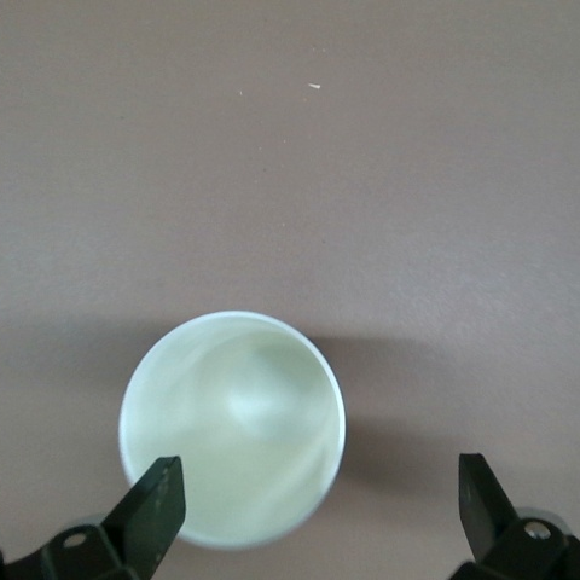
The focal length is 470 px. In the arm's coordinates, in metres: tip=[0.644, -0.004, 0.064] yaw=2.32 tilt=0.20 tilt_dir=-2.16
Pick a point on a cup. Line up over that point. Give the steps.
Cup: at (235, 393)
Going straight down, the gripper lands at: (326, 447)
Offset right in the image ≈ -0.049 m
Offset up in the image ≈ 0.016 m
Image right, in the arm's axes = (cos(yaw), sin(yaw)) = (cos(2.32), sin(2.32)) = (-0.681, 0.732)
Image up, in the arm's axes = (-sin(yaw), cos(yaw)) = (-0.732, -0.681)
Move = offset right · image right + offset up · image up = -0.049 · (-0.681, 0.732) + 0.016 · (-0.732, -0.681) = (0.022, -0.047) m
Target = tip + move = (0.644, -0.004) + (0.022, -0.047) = (0.666, -0.051) m
Length of the move = √(0.022² + (-0.047)²) = 0.052 m
Lined up before moving (within 0.02 m)? 0.052 ≥ 0.02, so no
